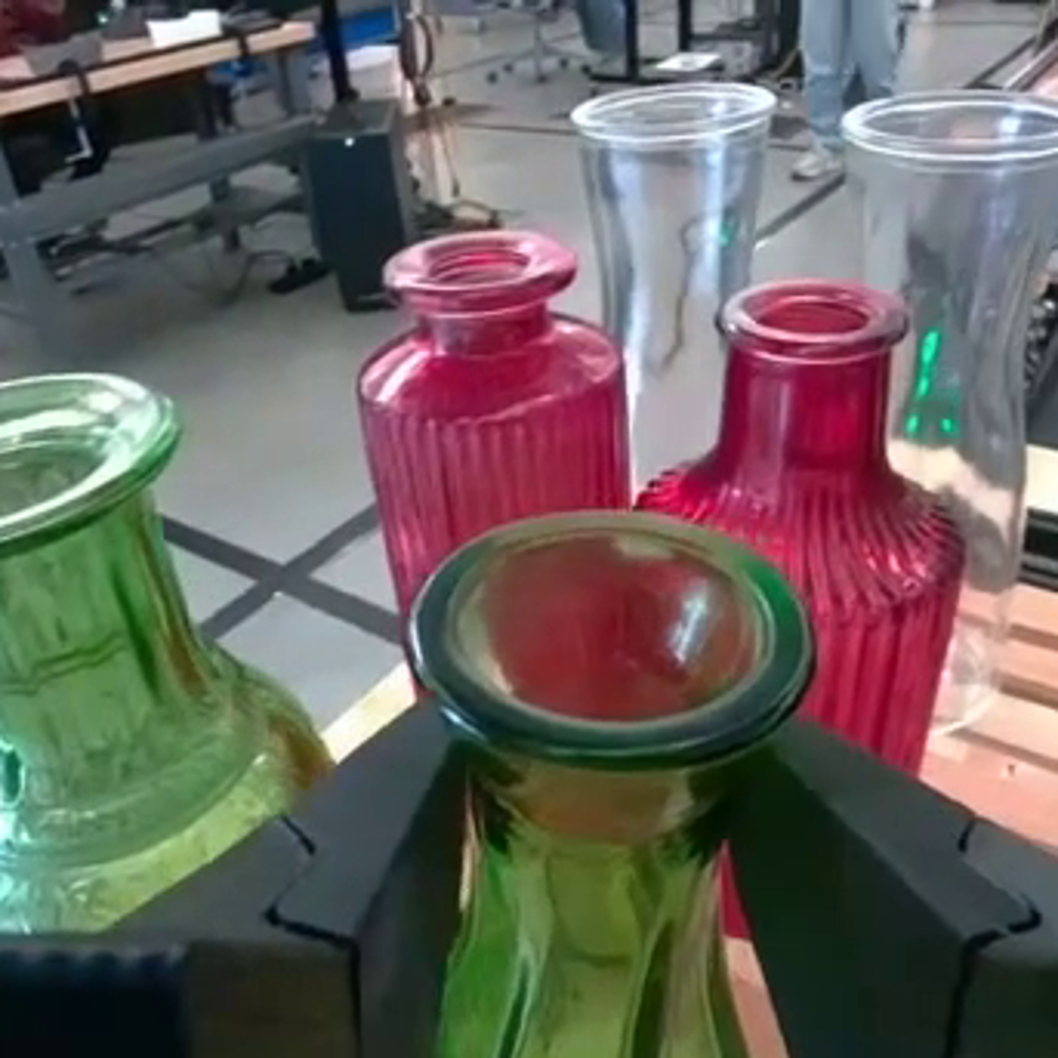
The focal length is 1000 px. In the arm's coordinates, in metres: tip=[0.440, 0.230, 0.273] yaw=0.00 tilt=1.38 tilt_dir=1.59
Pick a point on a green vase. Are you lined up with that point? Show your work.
Green vase: pixel (29, 667)
Where the gripper would land if it went straight down: (607, 737)
Gap right in the image ≈ -0.073 m
Gap up in the image ≈ 0.019 m
Image right, in the arm's axes = (cos(yaw), sin(yaw)) = (cos(0.00), sin(0.00)) = (1.000, 0.000)
Image up, in the arm's axes = (-sin(yaw), cos(yaw)) = (0.000, 1.000)
Move = gap right × image right + gap up × image up = -0.073 × (1.000, 0.000) + 0.019 × (0.000, 1.000) = (-0.073, 0.019) m
Goal = tip + move = (0.440, 0.230) + (-0.073, 0.019) = (0.367, 0.249) m
Distance to move = √((-0.073)² + 0.019²) = 0.075 m
Lined up (within 0.02 m)? 0.075 ≥ 0.02, so no
